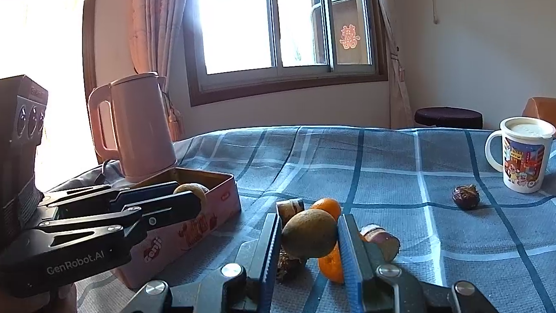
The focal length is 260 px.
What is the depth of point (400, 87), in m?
2.29
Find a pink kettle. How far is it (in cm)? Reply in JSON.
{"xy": [145, 152], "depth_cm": 46.9}
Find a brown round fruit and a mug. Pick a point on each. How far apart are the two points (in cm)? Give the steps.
Brown round fruit: pixel (309, 233), depth: about 11.6 cm
Mug: pixel (525, 137), depth: about 25.6 cm
Offset in the image plane: about 30.4 cm
Depth offset = 25.6 - 11.6 = 14.0 cm
Total distance = sqrt(offset in the image plane^2 + depth offset^2) = sqrt(30.4^2 + 14.0^2) = 33.5 cm
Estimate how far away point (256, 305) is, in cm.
6.7
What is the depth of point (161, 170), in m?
0.49
